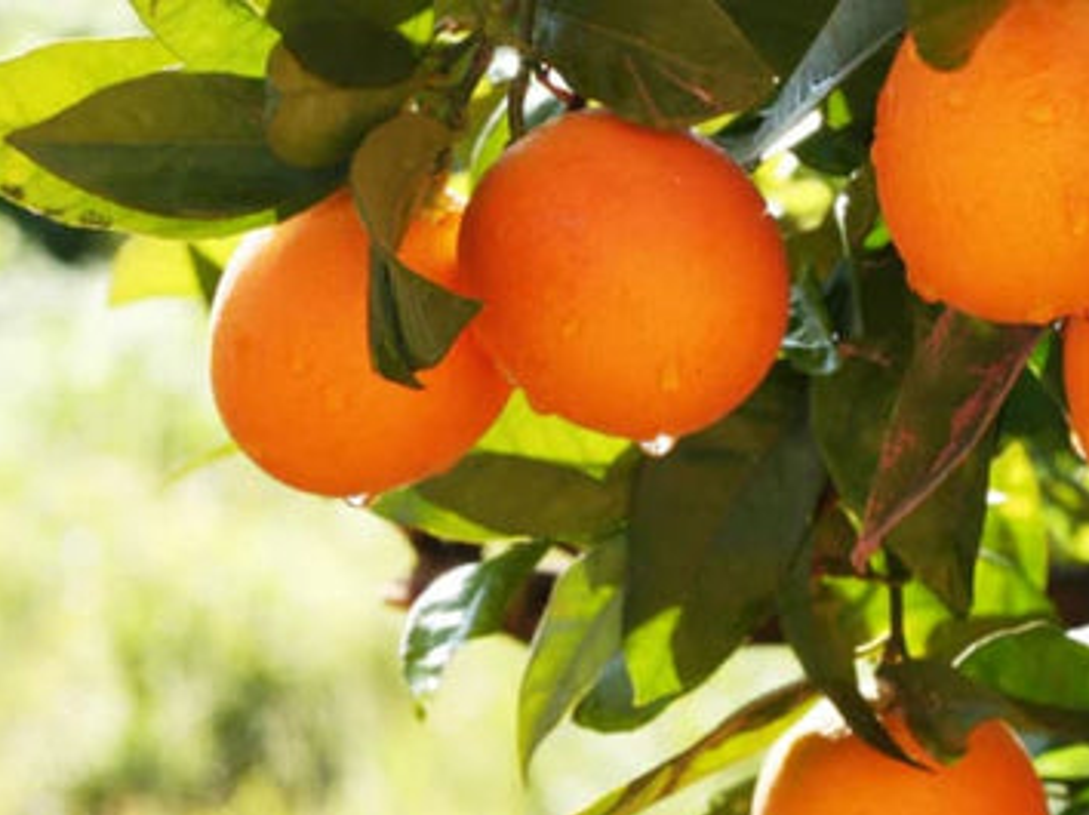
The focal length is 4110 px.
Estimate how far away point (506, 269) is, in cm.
86.3
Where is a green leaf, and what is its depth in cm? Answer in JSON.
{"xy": [29, 103], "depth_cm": 93.9}
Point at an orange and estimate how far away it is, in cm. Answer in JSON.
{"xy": [626, 275], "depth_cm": 85.6}
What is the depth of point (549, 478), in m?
1.132
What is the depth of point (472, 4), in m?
0.904
